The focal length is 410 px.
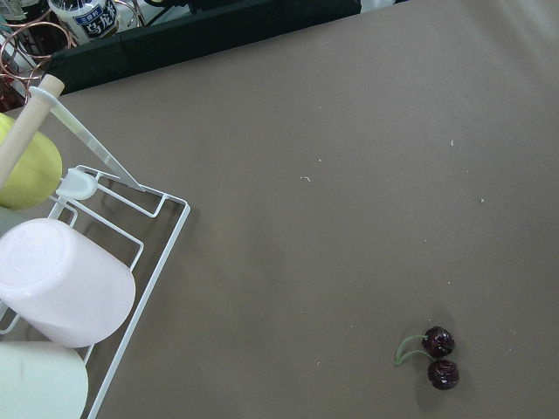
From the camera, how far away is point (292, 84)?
1.559 ft

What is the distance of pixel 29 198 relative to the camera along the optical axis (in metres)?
0.332

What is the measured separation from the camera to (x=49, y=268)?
244 millimetres

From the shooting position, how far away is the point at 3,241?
0.829ft

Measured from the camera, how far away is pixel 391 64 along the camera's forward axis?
1.579ft

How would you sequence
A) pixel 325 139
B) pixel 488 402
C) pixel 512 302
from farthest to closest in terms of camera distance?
1. pixel 325 139
2. pixel 512 302
3. pixel 488 402

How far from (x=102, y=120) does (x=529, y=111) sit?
0.484 meters

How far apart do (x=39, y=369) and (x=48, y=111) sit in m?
0.170

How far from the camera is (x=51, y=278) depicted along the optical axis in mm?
243

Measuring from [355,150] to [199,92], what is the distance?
193 millimetres

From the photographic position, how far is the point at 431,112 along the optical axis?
458 mm

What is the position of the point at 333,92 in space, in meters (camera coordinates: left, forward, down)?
(-0.062, 0.470, -0.138)

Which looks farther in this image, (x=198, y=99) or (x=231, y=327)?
(x=198, y=99)

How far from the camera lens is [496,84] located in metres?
0.469

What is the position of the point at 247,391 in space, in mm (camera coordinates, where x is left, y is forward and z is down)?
(29, 365, 162)

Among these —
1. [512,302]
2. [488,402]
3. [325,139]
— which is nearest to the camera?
[488,402]

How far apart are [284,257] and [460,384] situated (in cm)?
19.7

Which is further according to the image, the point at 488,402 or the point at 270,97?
the point at 270,97

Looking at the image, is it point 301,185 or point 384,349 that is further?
point 301,185

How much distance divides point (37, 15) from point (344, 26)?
0.390 metres

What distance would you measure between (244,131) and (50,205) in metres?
0.221

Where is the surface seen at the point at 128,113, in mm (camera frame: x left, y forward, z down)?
(174, 467, -114)

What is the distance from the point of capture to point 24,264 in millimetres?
245
